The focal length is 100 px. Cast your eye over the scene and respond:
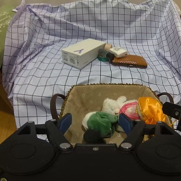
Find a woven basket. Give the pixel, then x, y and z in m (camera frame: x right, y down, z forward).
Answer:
(109, 85), at (0.052, -0.013, 0.287)

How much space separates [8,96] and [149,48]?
2.447 ft

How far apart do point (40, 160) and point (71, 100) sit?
0.213 metres

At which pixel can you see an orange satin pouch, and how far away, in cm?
(149, 110), 16.3 cm

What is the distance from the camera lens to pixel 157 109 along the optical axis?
0.524ft

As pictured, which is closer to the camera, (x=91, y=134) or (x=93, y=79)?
(x=91, y=134)

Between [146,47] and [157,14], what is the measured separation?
0.251 meters

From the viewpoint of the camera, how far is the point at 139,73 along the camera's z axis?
0.325 meters

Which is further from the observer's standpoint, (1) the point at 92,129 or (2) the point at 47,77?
(2) the point at 47,77

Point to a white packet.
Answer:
(118,52)

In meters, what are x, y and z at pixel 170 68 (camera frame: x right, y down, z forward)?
(0.370, -0.104, 0.373)

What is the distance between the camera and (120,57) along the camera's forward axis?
0.378 metres

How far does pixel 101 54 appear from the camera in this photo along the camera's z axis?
0.384 m

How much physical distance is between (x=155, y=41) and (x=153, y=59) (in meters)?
0.169

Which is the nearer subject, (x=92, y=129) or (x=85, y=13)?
(x=92, y=129)

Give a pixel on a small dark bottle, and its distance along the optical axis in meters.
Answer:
(107, 54), 0.363 meters

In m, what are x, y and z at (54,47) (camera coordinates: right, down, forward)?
(-0.185, -0.217, 0.472)

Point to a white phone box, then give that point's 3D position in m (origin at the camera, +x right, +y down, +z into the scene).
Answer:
(81, 53), at (-0.031, -0.124, 0.330)

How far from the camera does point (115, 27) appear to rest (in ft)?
1.654

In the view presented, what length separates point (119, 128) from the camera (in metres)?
0.247

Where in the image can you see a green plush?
[100, 121]

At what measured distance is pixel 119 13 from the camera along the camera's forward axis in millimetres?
453

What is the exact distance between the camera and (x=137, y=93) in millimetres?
286
